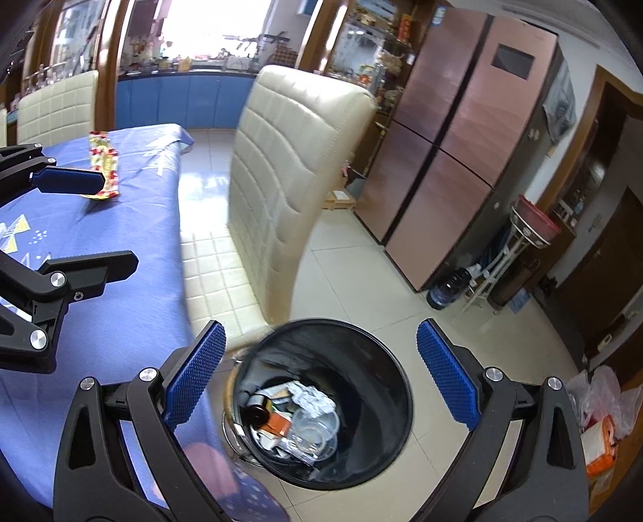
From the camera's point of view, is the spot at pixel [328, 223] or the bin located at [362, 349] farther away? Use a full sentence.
Of the bin located at [362, 349] and the spot at pixel [328, 223], the more distant from the viewpoint is the spot at pixel [328, 223].
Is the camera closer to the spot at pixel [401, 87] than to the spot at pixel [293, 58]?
Yes
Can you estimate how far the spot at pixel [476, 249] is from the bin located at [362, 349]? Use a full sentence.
Between the bin located at [362, 349] and the spot at pixel [476, 249], the distance is 1.42 m.
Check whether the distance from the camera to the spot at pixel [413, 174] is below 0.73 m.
No
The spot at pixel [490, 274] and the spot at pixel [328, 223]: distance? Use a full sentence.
Measured in 3D, the distance from the spot at pixel [490, 274] to the spot at pixel [328, 223] is 1.17 m.
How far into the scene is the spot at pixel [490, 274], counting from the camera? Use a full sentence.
The estimated depth of the spot at pixel [490, 274] from the camera is 1.33 m.
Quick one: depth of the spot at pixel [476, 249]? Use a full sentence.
The distance from the camera to the spot at pixel [476, 249] is 1.38 m.
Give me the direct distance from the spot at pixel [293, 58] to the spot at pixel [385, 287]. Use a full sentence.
The distance from the spot at pixel [293, 58] to the spot at pixel [385, 287] is 3.23 m.
